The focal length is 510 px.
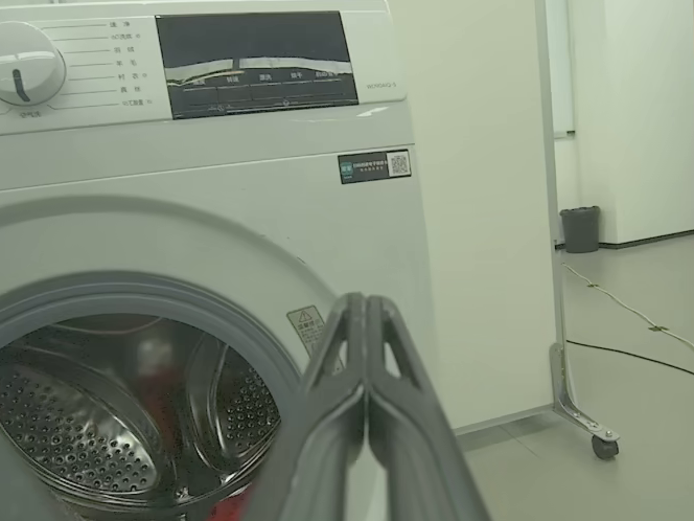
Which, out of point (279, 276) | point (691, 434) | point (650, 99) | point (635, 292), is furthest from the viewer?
point (650, 99)

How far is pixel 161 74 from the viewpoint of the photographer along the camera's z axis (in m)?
0.376

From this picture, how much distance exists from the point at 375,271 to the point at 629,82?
3.406m

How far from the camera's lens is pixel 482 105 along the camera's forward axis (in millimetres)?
1063

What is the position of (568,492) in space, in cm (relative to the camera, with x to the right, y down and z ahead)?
(46.1, 48.6, 103.8)

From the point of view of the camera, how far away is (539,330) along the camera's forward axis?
3.986 feet

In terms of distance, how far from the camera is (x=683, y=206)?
3365mm

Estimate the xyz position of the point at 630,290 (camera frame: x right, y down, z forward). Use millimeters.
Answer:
(1370, 151, 2401)

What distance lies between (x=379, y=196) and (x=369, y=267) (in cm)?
6.1

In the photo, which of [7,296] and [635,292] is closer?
[7,296]

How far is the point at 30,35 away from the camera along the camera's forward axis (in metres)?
0.346

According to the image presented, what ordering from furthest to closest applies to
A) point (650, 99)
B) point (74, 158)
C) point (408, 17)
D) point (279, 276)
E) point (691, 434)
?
1. point (650, 99)
2. point (691, 434)
3. point (408, 17)
4. point (279, 276)
5. point (74, 158)

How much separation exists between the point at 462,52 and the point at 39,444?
3.186ft

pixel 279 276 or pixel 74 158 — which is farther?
pixel 279 276

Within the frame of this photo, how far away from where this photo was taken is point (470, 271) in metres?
1.134

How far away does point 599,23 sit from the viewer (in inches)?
121.38

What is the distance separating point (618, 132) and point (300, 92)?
3.346 meters

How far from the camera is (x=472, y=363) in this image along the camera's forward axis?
118.2cm

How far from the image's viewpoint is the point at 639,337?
1808mm

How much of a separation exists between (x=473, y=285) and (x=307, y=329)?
0.766m

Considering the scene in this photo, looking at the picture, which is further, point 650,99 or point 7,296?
point 650,99

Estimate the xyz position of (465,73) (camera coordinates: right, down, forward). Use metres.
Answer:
(0.243, -0.380, 1.040)

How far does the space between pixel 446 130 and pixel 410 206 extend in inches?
26.38
